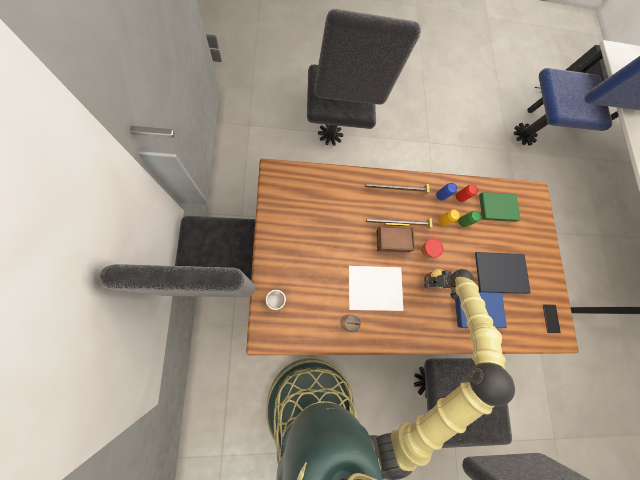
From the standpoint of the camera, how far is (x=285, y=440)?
1.31 metres

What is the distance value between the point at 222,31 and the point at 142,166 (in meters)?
2.12

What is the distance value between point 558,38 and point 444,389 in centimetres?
395.6

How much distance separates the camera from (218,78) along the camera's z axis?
2.46 meters

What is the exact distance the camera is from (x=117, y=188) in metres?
1.00

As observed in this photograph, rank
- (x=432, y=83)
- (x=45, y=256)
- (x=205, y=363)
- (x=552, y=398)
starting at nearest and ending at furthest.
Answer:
(x=45, y=256) → (x=205, y=363) → (x=552, y=398) → (x=432, y=83)

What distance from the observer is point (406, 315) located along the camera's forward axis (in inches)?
57.00

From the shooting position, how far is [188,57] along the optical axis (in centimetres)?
162.9

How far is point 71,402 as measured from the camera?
0.82 meters

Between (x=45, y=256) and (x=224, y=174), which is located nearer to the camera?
(x=45, y=256)

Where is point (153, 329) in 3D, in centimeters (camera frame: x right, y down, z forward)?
(-77.8, 41.8, 133.8)

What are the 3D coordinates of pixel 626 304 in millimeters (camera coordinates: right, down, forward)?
(2672, 562, 2497)

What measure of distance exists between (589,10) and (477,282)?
4137 millimetres

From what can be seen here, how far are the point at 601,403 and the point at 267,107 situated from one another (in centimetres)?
360.8

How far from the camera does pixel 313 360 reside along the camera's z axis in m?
1.90

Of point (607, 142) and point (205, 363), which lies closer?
point (205, 363)

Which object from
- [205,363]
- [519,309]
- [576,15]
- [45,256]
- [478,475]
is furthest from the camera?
[576,15]

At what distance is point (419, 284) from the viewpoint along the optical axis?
1496 mm

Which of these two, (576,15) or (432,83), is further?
(576,15)

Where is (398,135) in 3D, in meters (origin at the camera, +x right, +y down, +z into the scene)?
(0.706, -0.940, 2.576)

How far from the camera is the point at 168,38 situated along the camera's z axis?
1352 millimetres

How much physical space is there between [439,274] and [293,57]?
7.682 feet

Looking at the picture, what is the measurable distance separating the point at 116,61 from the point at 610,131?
4211mm
